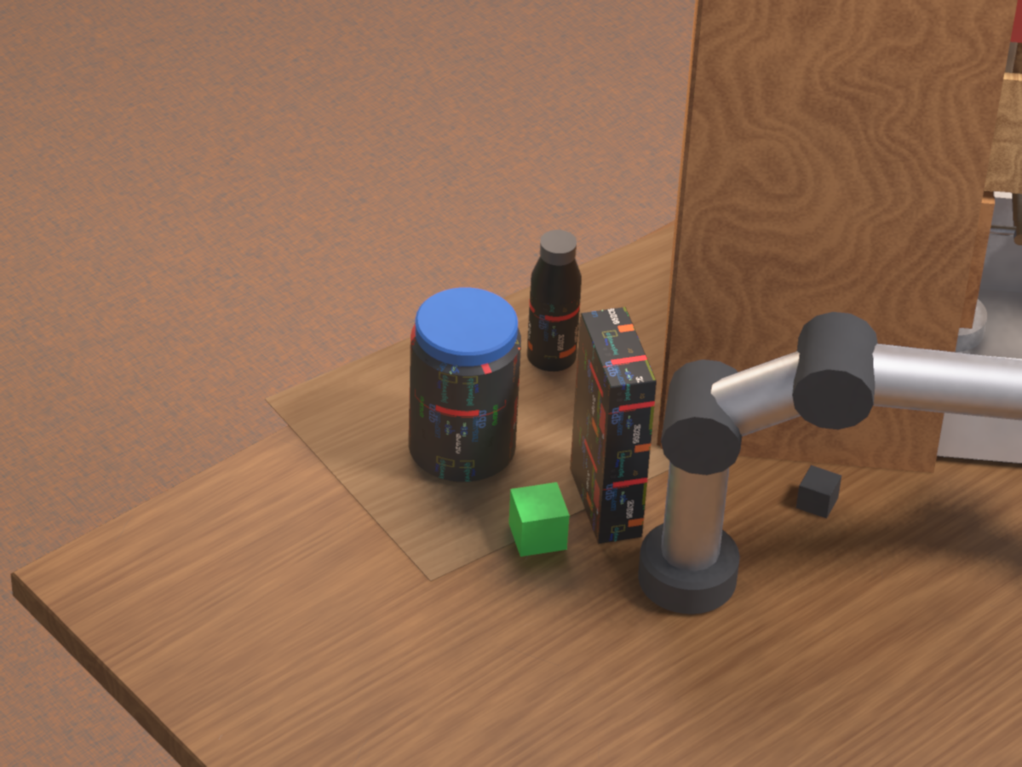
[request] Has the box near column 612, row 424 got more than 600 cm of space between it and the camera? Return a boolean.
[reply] False
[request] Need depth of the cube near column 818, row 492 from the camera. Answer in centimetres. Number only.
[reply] 251
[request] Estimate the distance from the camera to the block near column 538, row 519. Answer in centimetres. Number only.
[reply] 246
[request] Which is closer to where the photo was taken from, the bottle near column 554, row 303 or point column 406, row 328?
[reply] bottle near column 554, row 303
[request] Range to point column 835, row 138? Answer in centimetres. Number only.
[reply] 235
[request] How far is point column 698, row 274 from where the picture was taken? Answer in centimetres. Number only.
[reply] 245
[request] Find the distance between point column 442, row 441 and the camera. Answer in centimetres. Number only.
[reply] 251
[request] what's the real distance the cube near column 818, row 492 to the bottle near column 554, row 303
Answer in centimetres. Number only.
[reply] 27
